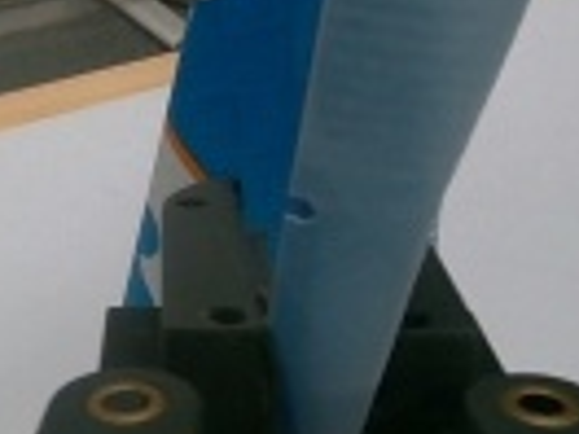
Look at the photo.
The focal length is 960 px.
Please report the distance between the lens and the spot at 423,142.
7.5 cm.
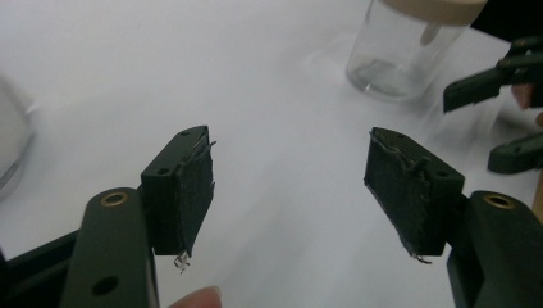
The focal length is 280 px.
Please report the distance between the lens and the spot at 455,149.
23.2 cm.
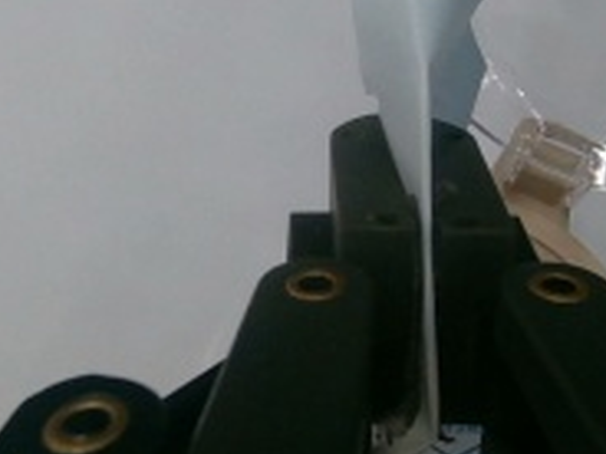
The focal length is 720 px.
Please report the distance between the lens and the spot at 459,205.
9.2 cm.
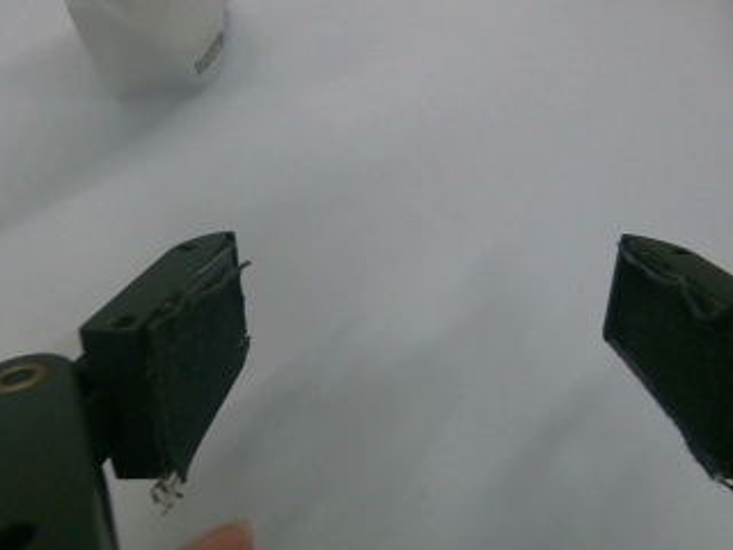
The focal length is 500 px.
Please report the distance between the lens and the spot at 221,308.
9.1 cm.
